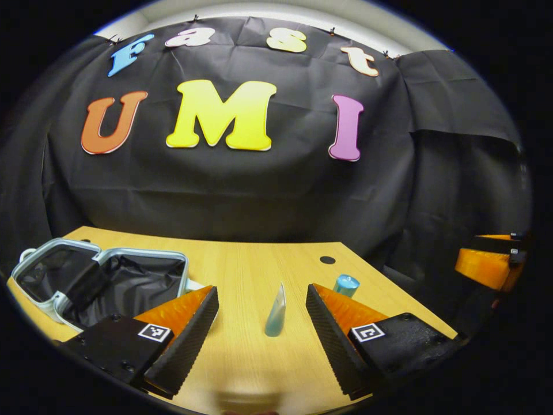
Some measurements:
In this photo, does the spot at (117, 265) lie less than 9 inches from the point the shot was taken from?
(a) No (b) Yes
(a)
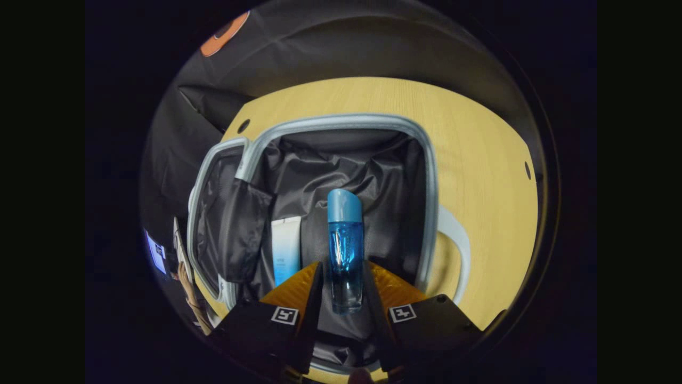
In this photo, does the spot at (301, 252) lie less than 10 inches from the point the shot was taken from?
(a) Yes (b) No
(a)
